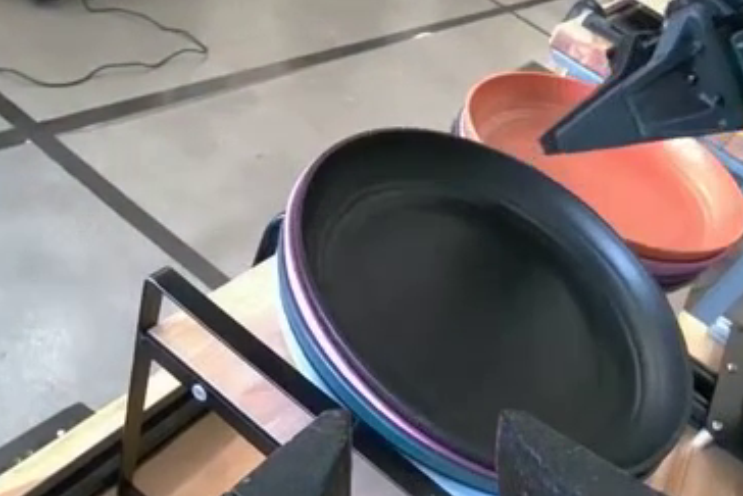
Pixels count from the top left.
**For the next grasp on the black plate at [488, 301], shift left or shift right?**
right

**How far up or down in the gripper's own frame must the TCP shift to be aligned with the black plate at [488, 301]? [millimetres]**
down 40 millimetres

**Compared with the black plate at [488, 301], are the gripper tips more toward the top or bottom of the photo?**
bottom

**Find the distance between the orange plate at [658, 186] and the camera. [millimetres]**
442 millimetres

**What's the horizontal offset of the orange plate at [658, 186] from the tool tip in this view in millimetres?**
right 180 millimetres

